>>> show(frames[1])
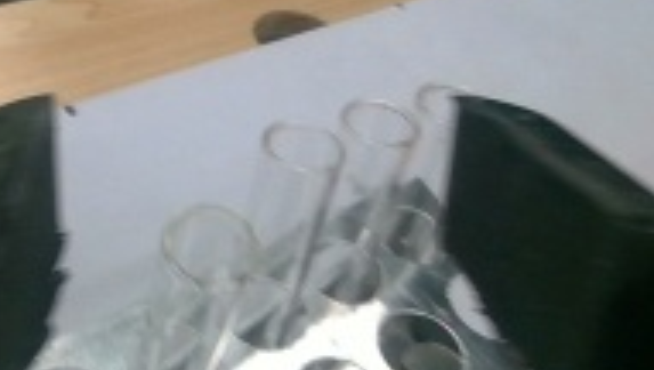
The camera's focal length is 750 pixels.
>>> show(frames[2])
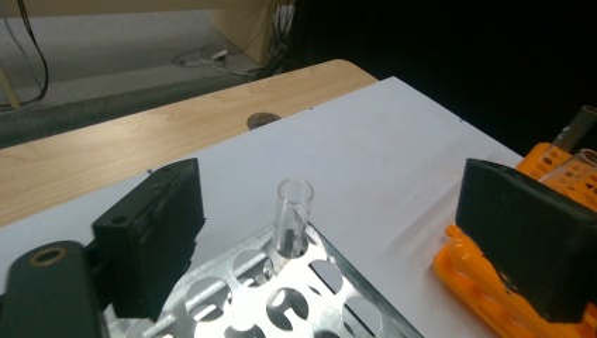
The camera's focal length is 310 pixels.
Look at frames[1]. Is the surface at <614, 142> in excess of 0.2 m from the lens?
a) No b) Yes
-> b
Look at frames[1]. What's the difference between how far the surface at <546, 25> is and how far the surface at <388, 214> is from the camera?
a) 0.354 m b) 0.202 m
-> b
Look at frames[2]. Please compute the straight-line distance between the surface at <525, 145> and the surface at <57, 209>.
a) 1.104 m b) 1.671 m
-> a
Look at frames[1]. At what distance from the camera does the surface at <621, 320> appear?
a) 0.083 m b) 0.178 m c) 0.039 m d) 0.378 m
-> a
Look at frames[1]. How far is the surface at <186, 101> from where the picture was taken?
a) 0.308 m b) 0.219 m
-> a
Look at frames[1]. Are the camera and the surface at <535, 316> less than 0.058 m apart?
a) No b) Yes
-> a
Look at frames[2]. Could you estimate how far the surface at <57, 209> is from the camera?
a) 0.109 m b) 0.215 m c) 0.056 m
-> b
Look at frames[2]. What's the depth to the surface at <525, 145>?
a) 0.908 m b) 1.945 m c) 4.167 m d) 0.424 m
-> a
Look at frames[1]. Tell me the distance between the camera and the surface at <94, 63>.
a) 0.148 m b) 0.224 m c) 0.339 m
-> c
